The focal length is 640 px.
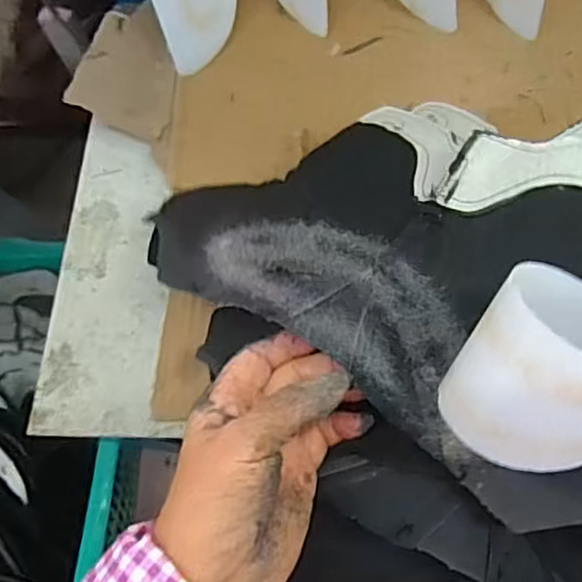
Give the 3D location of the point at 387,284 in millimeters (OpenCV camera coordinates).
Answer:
(55, -4, 356)

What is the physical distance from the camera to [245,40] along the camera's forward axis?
1.829ft

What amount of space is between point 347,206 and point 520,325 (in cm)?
18.1

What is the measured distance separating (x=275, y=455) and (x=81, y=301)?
0.283 meters

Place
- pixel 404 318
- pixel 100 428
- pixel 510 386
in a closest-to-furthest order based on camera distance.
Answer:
pixel 510 386, pixel 404 318, pixel 100 428

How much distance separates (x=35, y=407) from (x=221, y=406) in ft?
0.805

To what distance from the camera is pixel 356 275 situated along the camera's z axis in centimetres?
35.7

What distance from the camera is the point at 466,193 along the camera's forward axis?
1.200 feet

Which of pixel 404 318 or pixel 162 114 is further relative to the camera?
pixel 162 114

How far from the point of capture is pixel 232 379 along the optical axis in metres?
0.339

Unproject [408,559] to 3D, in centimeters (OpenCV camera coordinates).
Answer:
(6.8, 15.1, 36.0)

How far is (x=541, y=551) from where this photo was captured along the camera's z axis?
345 millimetres

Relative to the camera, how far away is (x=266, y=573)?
291 mm

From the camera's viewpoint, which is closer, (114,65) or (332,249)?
(332,249)

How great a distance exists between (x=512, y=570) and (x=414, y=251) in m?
0.184

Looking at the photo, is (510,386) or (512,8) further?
(512,8)

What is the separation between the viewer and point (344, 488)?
0.362 m

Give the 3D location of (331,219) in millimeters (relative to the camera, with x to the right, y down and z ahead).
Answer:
(28, -44, 399)

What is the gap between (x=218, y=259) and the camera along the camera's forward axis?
0.421m

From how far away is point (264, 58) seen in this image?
55.6 cm

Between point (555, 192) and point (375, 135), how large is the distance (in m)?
0.155

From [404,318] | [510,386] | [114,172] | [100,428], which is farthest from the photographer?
[114,172]

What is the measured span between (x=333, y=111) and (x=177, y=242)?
0.586 ft
